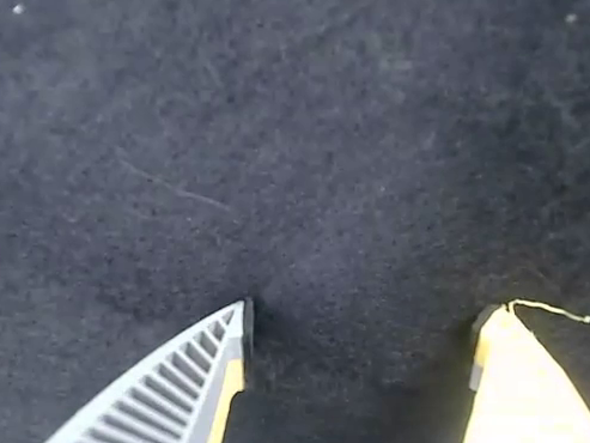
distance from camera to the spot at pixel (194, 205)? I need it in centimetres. ~13.6 centimetres
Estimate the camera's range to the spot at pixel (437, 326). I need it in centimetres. ~13.6 centimetres
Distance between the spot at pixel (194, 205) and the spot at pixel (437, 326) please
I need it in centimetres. ~6.8 centimetres
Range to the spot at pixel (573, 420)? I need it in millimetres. ~88 millimetres
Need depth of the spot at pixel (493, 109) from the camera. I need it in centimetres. ~11.9 centimetres
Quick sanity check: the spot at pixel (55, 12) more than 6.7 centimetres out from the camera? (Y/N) Y
